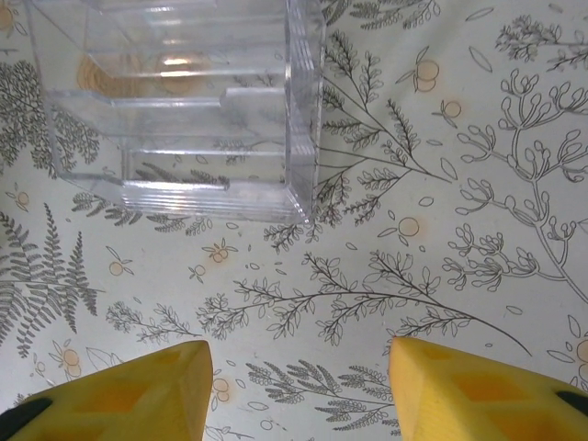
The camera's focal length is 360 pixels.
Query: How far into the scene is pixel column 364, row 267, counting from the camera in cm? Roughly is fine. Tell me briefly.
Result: Close to 17cm.
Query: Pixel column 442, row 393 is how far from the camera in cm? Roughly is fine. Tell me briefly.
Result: I'd estimate 6cm.
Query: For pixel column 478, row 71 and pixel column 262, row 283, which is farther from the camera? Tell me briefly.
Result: Pixel column 262, row 283 is farther.
